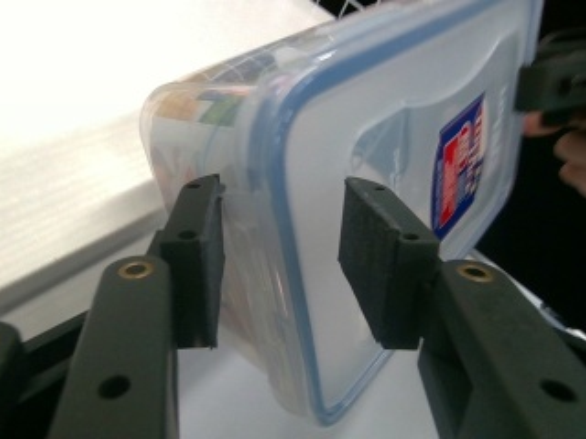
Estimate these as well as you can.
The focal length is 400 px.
<question>Point (495, 293) and point (251, 410): which of them is farther from the lens?</question>
<answer>point (251, 410)</answer>
<question>Point (149, 293) and point (187, 390): which of them is farther from the lens?</question>
<answer>point (187, 390)</answer>
<question>Point (544, 46) and point (539, 108): which of them is farther from the lens?</question>
<answer>point (544, 46)</answer>
<question>How far away does point (577, 139) sit from the point where this was shot, in centimeters?</question>
<answer>25.6 cm</answer>
<question>Not the pixel distance, the real one: how far is point (495, 293) from point (149, 293), in centimeters?</question>
<answer>6.0 cm</answer>
<question>Kindly provide the distance between point (577, 139) and point (539, 108). Use centimeters.</question>
<answer>7.7 cm</answer>
<question>Can you measure point (251, 410) to point (544, 46), in centimeters?</question>
<answer>32.4 cm</answer>
